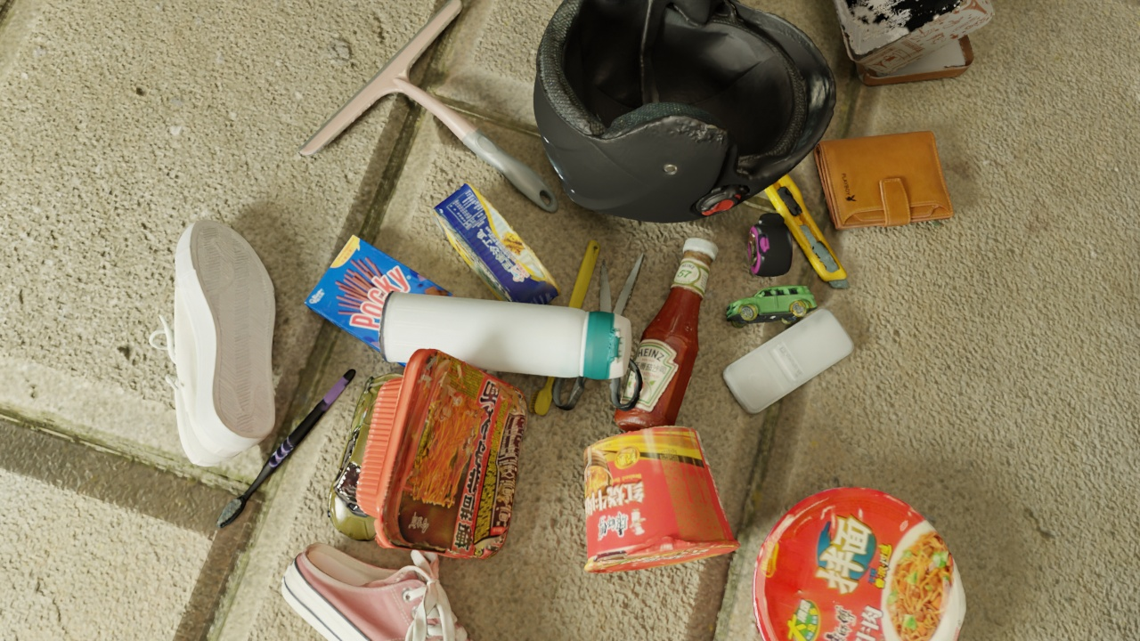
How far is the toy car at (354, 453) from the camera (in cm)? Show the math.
Edge pixels: (373, 377), (348, 537)
Real span ≈ 15.2 cm
Span in the image = sqrt((373 - 348)^2 + (537 - 377)^2) = 162 px
Focal length ≈ 820 px
Depth = focal length * real span / span in the image = 820 * 15.2 / 162 = 76.9 cm
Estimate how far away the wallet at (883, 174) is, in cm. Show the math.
Edge pixels: (821, 185), (943, 173)
Real span ≈ 13.1 cm
Span in the image = sqrt((943 - 821)^2 + (185 - 173)^2) = 123 px
Depth = focal length * real span / span in the image = 820 * 13.1 / 123 = 87.3 cm
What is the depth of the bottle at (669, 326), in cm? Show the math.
Edge pixels: (706, 239), (641, 429)
Real span ≈ 19.7 cm
Span in the image = sqrt((706 - 641)^2 + (429 - 239)^2) = 201 px
Depth = focal length * real span / span in the image = 820 * 19.7 / 201 = 80.4 cm
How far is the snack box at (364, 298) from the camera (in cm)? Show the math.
Edge pixels: (352, 236), (448, 295)
Real span ≈ 11.1 cm
Span in the image = sqrt((448 - 352)^2 + (295 - 236)^2) = 113 px
Depth = focal length * real span / span in the image = 820 * 11.1 / 113 = 80.5 cm
